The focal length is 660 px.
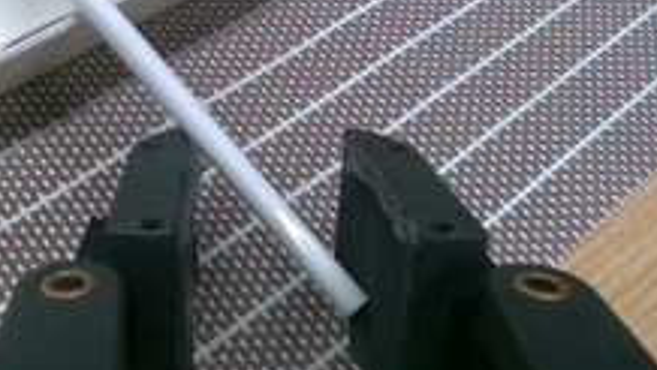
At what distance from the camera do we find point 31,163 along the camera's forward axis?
11.2 cm

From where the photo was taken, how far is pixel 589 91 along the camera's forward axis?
14.6cm

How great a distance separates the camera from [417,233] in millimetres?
75

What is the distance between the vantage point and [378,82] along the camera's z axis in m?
0.137

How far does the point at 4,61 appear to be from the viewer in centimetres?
10.1

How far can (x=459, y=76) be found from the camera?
5.58 inches

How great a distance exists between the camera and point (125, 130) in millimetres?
119

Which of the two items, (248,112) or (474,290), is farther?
(248,112)

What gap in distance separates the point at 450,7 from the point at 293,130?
50 millimetres

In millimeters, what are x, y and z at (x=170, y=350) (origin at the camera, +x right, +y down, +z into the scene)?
(-18, 19, 73)

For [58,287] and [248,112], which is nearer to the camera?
[58,287]

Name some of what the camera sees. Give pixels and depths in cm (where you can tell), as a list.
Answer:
- thin white stick (146, 61)
- striped mat (565, 16): 15.6 cm

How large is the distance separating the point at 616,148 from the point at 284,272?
0.240 feet

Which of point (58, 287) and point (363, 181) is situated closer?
point (58, 287)

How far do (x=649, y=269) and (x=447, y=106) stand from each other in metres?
0.047

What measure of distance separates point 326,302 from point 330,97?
0.043 meters

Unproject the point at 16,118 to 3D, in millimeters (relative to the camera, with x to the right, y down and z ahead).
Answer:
(-58, -13, 116)

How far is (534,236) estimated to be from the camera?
4.98 inches
